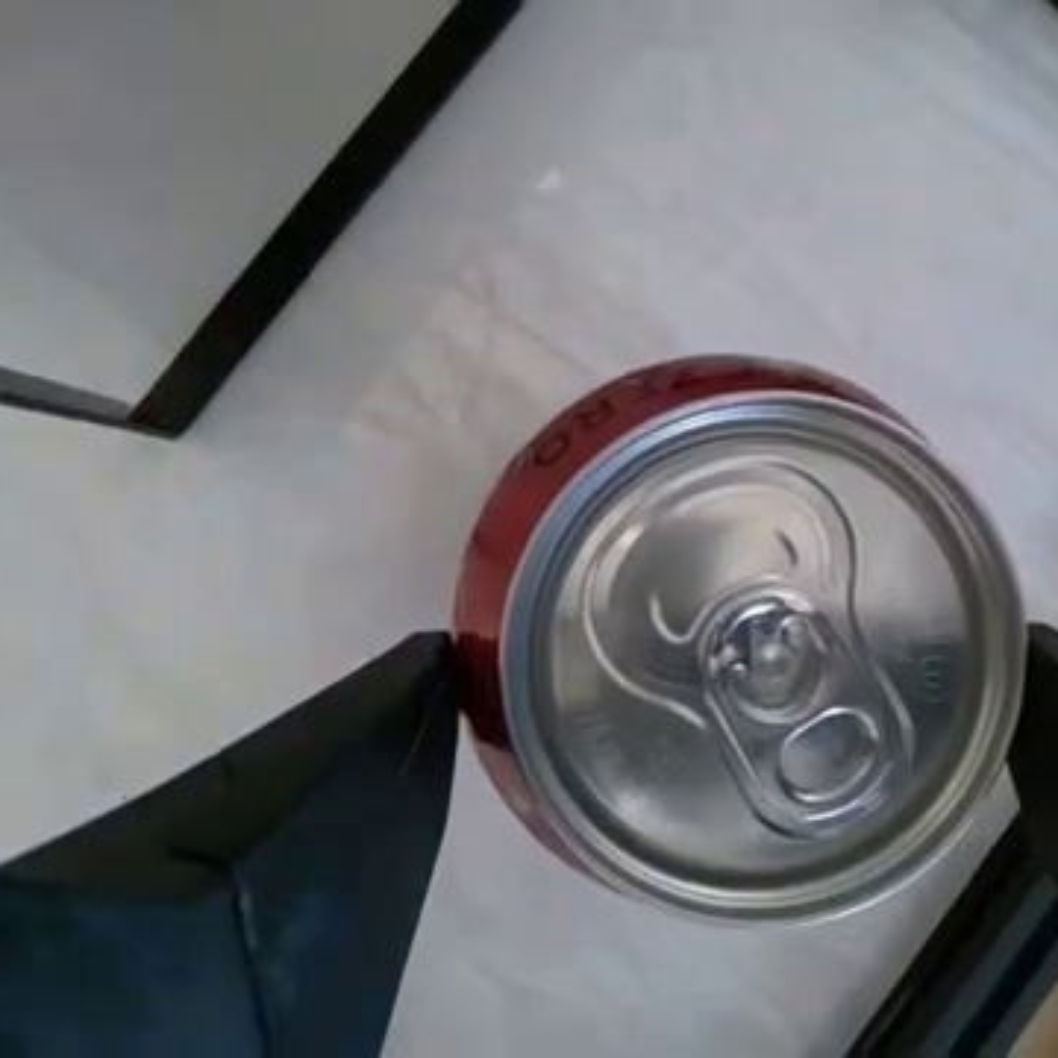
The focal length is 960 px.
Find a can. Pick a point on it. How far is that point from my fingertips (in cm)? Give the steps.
Where the fingertips would meet: at (733, 690), depth ≈ 10.9 cm
Can: at (739, 603), depth ≈ 9.6 cm
Ahead = object depth − fingertip depth = 9.6 − 10.9 = -1.3 cm
Right of the fingertips ≈ -0.1 cm
Down from the fingertips ≈ -1.1 cm
Total distance = √(ahead² + right² + down²) = √((-1.3)² + (-0.1)² + (-1.1)²) = 1.7 cm
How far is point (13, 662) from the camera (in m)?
0.203
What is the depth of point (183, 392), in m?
0.205
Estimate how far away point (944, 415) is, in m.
0.224
